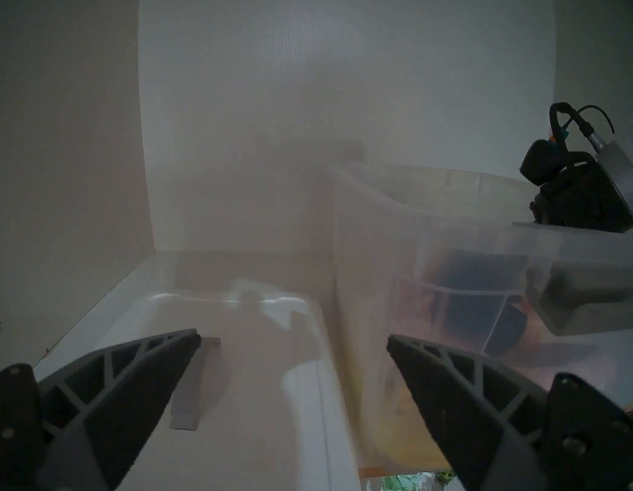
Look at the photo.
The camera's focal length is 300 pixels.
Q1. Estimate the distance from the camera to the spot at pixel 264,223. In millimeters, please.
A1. ~672 mm

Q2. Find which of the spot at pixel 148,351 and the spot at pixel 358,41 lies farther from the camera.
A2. The spot at pixel 358,41

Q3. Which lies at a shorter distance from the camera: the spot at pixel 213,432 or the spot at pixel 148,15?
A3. The spot at pixel 213,432

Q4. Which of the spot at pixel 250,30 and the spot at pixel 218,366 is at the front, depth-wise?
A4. The spot at pixel 218,366

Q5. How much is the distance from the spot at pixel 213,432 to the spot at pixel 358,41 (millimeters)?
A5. ~692 mm

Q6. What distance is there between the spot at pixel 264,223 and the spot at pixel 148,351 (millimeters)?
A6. ~604 mm

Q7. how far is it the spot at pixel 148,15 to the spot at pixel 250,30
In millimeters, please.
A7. ~214 mm

